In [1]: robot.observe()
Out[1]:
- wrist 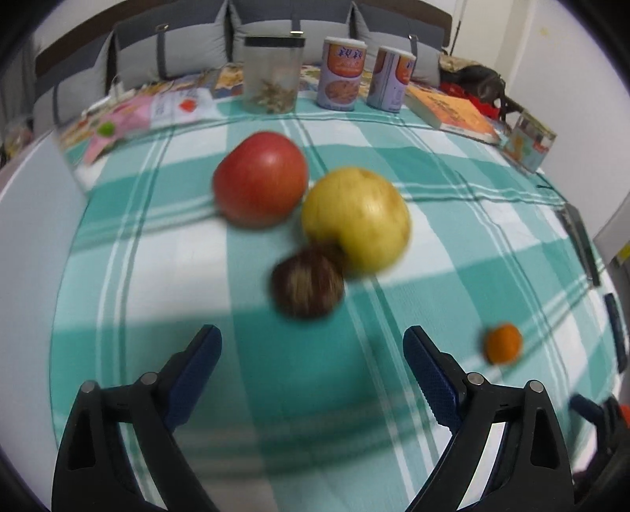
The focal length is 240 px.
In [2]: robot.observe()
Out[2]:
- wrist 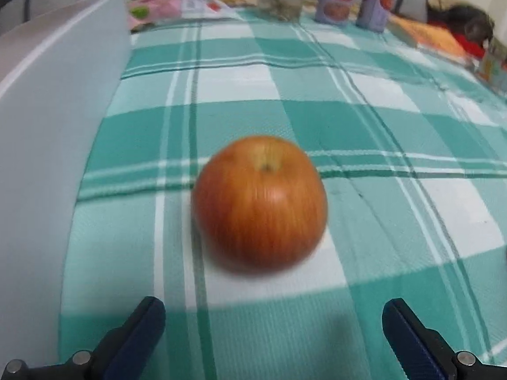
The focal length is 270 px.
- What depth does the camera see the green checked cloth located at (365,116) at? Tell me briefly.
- Looks like 9.5 inches.
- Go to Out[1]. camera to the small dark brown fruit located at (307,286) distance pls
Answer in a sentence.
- That's 5.0 inches.
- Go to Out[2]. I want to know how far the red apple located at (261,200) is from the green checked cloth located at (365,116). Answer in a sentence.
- It's about 7.4 inches.
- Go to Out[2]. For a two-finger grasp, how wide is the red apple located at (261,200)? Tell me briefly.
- 2.3 inches
